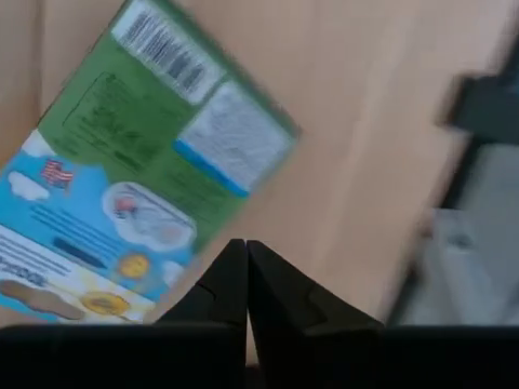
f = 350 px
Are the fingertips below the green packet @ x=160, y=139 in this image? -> yes
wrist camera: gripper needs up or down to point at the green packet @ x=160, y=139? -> up
